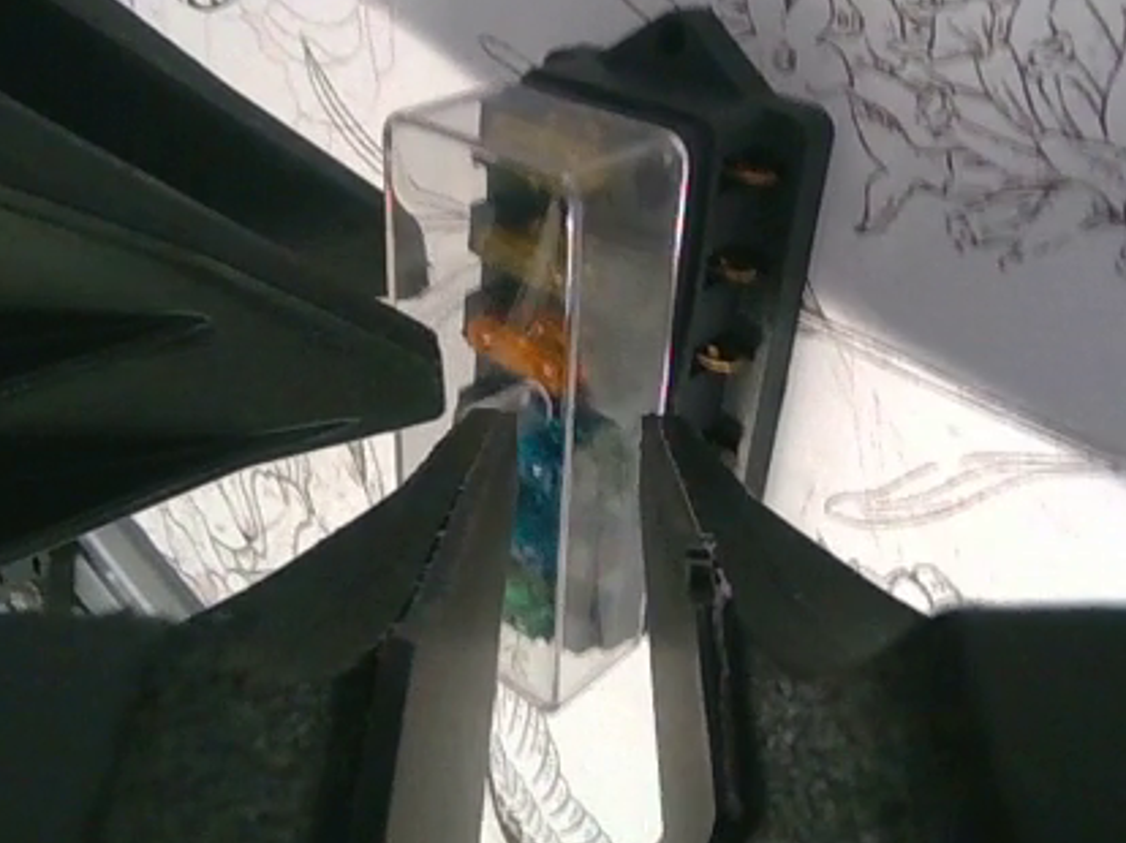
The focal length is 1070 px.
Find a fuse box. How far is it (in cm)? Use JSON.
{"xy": [616, 205], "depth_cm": 14.3}
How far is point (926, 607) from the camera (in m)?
0.169
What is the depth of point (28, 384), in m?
0.129
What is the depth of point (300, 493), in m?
0.286
